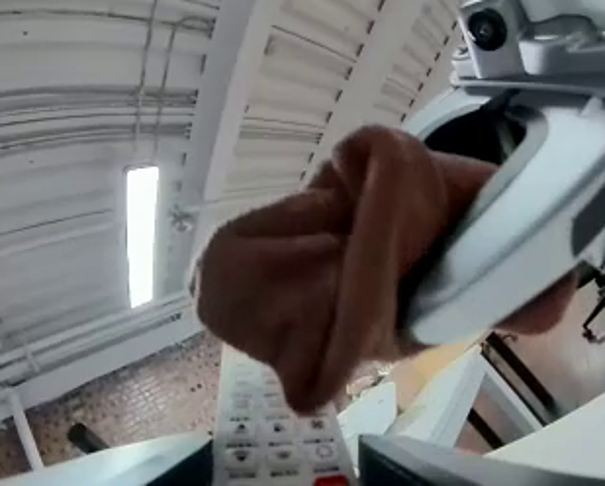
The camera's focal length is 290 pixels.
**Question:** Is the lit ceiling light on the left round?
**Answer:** No, the lit ceiling light is a long, narrow rectangle.

**Question:** How far apart are the cloth at (x=320, y=279) and the spot at (x=167, y=187) in real space, point to point? Report lengths in m.
**Answer:** 2.55 m

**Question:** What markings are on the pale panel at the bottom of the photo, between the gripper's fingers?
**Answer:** It has rows of buttons marked with small dark symbols and labels.

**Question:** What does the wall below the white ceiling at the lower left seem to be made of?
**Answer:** It seems to be made of brick.

**Question:** How far into the scene is the spot at (x=87, y=326), counting from the camera? Report lengths in m.
**Answer:** 2.04 m

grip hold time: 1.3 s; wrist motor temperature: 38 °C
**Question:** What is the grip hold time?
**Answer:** 1.3 s

